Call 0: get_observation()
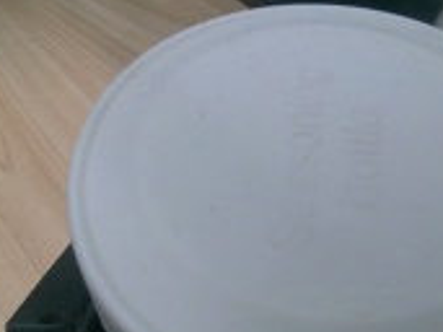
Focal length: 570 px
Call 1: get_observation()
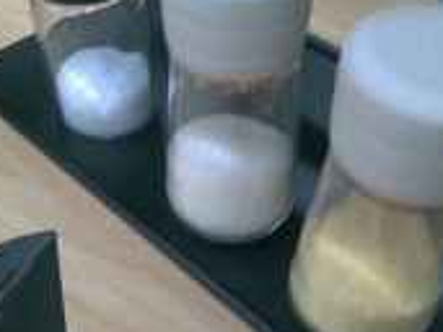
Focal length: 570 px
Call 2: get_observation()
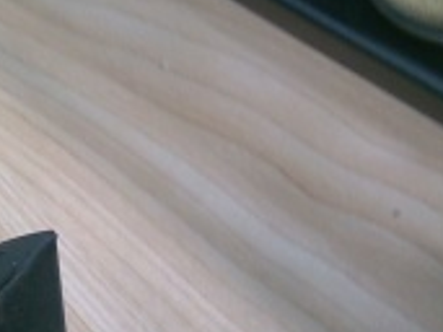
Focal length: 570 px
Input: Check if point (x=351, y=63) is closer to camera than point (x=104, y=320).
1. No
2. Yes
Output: 1. No
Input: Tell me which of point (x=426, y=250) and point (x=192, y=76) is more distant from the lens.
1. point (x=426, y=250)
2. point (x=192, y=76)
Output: 2. point (x=192, y=76)
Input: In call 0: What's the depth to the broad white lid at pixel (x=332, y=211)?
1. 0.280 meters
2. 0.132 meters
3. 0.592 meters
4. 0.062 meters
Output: 4. 0.062 meters
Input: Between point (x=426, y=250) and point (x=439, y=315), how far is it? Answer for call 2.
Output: 0.018 meters
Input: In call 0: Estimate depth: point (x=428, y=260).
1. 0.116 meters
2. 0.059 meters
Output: 2. 0.059 meters
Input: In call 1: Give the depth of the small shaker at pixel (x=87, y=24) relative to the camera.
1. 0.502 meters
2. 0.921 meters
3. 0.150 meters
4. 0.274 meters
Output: 4. 0.274 meters
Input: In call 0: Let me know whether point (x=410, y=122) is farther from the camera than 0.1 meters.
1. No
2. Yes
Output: 1. No
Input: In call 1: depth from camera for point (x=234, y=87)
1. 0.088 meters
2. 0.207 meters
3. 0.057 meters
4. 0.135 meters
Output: 2. 0.207 meters
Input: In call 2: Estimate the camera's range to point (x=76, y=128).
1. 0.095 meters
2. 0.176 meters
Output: 2. 0.176 meters
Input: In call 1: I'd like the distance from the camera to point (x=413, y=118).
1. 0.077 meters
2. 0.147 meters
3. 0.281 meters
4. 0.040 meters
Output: 2. 0.147 meters
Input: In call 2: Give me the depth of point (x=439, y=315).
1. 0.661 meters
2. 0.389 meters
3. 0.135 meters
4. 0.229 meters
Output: 3. 0.135 meters
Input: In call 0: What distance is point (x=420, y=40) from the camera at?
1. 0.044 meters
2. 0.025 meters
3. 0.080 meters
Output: 3. 0.080 meters
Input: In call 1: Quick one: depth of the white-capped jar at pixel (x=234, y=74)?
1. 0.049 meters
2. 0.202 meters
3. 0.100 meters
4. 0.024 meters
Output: 2. 0.202 meters
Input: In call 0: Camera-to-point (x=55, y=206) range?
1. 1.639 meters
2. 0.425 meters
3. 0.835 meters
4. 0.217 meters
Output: 4. 0.217 meters
